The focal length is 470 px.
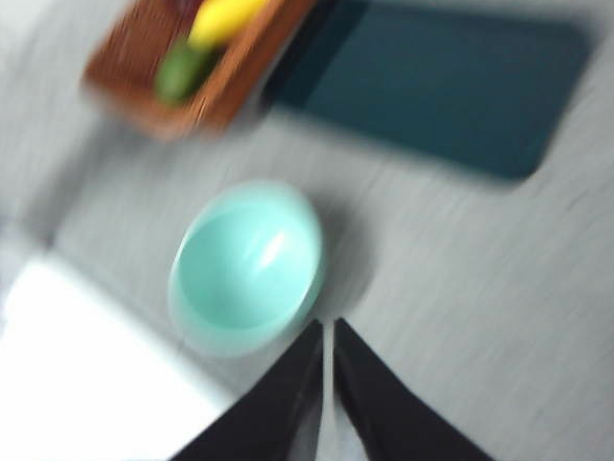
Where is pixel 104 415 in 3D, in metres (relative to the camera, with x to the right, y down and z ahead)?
(-0.171, 0.157, 0.415)

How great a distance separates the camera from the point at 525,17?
1.257 feet

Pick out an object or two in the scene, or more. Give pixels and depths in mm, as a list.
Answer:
- teal bowl [249, 267]: 404 mm

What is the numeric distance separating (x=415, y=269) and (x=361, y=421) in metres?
0.280

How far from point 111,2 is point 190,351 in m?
0.512

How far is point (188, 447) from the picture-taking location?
7.1 cm

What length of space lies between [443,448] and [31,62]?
784 millimetres

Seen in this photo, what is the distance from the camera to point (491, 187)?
34.9 cm

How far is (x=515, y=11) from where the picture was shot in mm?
390

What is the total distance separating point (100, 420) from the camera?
41.5 centimetres

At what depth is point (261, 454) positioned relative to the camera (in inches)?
2.71

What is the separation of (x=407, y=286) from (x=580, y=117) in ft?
0.582

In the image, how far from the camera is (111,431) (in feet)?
1.334

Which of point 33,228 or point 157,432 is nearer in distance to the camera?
point 157,432

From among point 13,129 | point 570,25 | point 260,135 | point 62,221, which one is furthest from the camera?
point 13,129

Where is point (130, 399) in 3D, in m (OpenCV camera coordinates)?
(-0.148, 0.142, 0.411)

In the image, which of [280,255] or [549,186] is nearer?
[549,186]

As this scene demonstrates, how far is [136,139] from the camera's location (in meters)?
0.531
